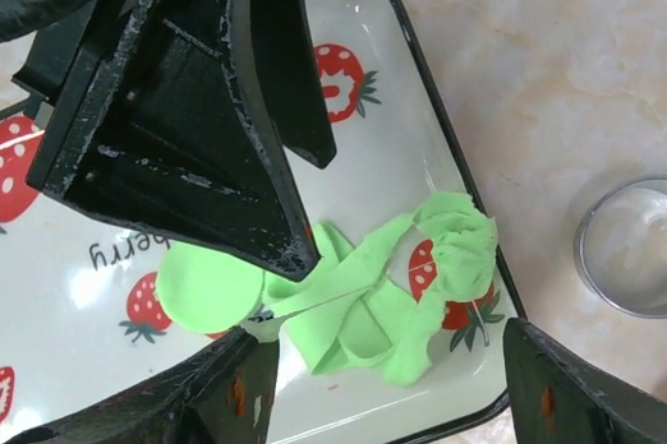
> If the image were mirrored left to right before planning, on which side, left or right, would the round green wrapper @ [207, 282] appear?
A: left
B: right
B
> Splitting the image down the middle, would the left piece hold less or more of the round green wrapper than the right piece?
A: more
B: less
A
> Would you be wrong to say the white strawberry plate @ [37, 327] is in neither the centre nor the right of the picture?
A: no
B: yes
A
